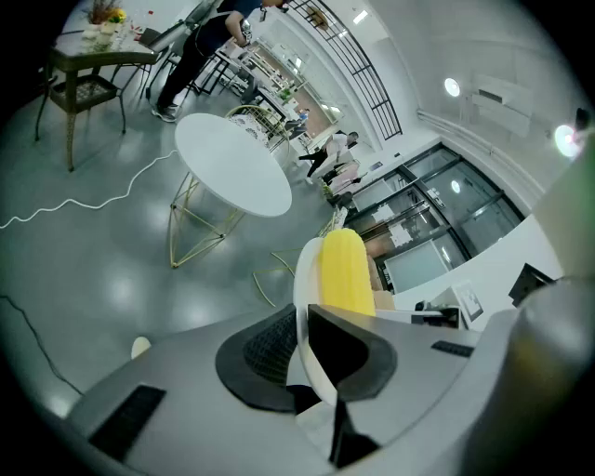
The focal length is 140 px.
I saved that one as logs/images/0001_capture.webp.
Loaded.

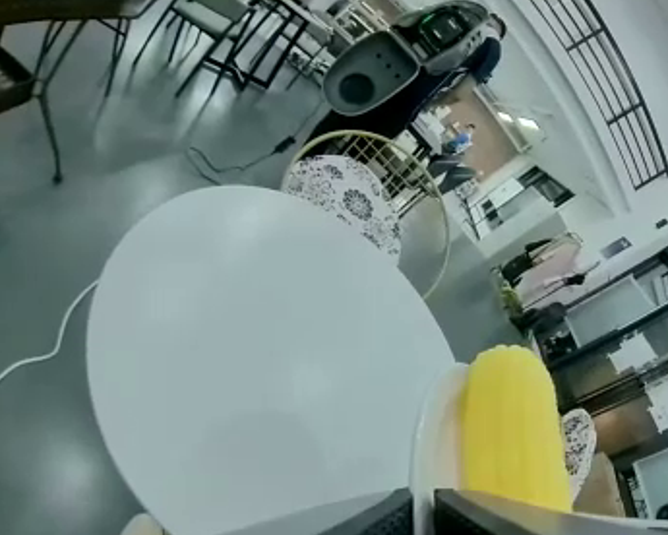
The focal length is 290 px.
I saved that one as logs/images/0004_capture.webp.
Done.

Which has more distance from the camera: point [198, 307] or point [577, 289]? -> Point [577, 289]
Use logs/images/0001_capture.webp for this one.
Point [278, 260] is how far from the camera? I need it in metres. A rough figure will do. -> Approx. 1.3m
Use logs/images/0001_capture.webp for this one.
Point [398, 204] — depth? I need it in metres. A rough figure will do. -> Approx. 3.5m
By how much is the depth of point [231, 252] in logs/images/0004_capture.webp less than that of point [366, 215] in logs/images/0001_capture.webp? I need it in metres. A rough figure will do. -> 3.7m
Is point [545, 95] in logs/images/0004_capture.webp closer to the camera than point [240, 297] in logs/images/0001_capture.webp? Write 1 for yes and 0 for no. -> 0
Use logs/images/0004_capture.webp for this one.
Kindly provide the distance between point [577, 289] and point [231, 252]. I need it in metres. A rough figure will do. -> Approx. 4.8m
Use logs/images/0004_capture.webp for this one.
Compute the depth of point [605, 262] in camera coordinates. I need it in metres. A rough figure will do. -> Approx. 3.2m
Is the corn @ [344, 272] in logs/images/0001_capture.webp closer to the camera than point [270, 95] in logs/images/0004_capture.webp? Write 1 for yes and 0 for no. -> 1
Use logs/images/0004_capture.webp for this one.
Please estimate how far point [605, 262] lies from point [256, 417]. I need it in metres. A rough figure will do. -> Approx. 5.0m
